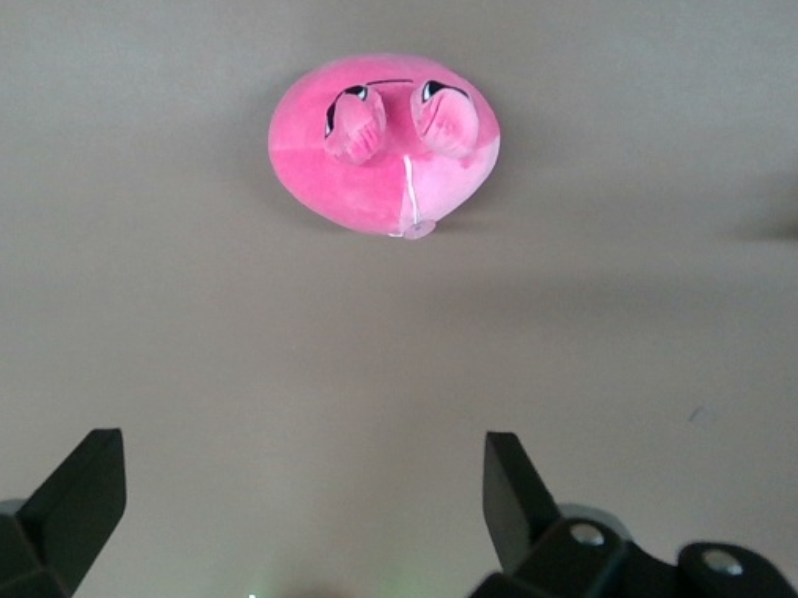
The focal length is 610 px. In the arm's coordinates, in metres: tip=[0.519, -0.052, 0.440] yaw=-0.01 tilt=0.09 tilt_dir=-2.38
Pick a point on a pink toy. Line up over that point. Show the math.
Pink toy: at (380, 139)
Going straight down, the gripper lands at: (360, 233)
Error right in the picture ≈ 0.020 m
Error up in the picture ≈ 0.090 m
Picture right, in the arm's axes = (cos(yaw), sin(yaw)) = (cos(-0.01), sin(-0.01)) = (1.000, -0.010)
Picture up, in the arm's axes = (-sin(yaw), cos(yaw)) = (0.010, 1.000)
Move = error right × picture right + error up × picture up = 0.020 × (1.000, -0.010) + 0.090 × (0.010, 1.000) = (0.021, 0.090) m
New position = tip + move = (0.519, -0.052) + (0.021, 0.090) = (0.540, 0.038) m
Distance to move = √(0.021² + 0.090²) = 0.092 m
Lined up to begin with (within 0.02 m)? 0.092 ≥ 0.02, so no
